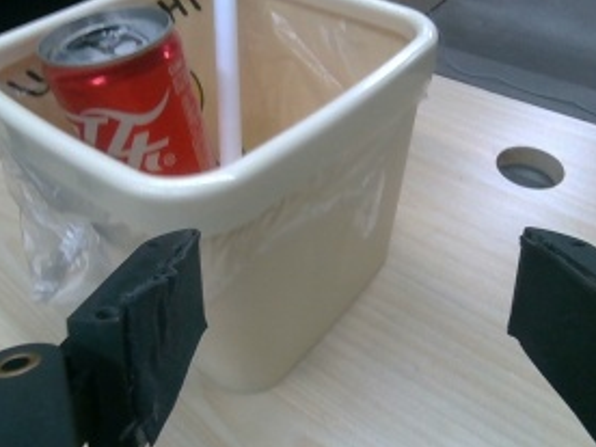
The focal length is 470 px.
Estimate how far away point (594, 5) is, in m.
1.926
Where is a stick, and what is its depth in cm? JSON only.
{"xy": [225, 61], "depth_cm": 24.0}
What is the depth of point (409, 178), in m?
0.349
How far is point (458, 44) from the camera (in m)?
1.747
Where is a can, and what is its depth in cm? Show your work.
Pixel: (128, 98)
Edge pixels: (68, 117), (190, 79)
Apparent size = √((190 − 68)² + (117 − 79)²) = 128 px
Actual size ≈ 5.1 cm
Distance from the camera = focal length × actual size ÷ apparent size = 470 × 5.1 ÷ 128 = 18.7 cm
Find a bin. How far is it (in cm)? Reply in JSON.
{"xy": [312, 232], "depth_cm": 18.1}
